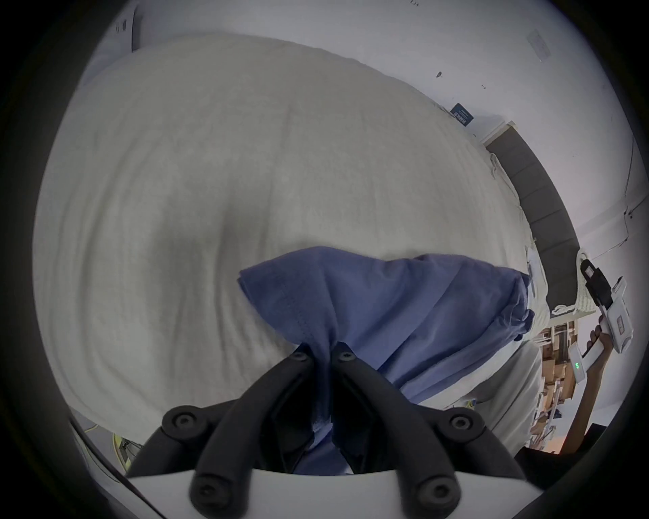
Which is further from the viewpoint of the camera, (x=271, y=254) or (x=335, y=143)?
(x=335, y=143)

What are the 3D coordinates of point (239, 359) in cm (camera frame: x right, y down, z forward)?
(-6.1, 7.1, 11.8)

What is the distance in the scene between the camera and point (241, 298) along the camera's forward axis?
0.428 feet

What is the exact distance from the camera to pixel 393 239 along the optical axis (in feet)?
0.676

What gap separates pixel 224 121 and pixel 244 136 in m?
0.040

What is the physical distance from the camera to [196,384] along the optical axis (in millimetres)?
99

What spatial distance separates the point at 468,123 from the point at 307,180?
1395mm

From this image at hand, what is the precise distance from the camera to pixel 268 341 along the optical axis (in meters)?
0.129

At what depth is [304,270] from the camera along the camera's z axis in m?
0.129

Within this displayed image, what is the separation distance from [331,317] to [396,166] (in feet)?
0.811

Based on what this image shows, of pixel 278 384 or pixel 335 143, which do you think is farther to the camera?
pixel 335 143

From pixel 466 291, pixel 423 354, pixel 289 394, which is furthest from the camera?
pixel 466 291

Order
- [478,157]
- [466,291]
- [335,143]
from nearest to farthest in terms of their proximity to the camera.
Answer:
[466,291]
[335,143]
[478,157]

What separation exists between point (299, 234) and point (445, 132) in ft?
2.233

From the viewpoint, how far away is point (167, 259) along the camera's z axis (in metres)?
0.115

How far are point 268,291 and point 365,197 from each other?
0.150 metres

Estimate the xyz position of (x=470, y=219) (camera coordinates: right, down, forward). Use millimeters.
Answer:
(303, -84, 320)

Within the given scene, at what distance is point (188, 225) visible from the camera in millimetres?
128

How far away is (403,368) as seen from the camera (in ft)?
0.501

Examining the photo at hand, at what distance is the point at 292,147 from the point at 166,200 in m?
0.142

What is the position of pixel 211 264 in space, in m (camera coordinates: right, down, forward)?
(-0.086, 0.003, 0.129)

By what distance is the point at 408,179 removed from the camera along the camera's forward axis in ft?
0.845

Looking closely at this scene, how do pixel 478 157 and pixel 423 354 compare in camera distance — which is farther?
pixel 478 157
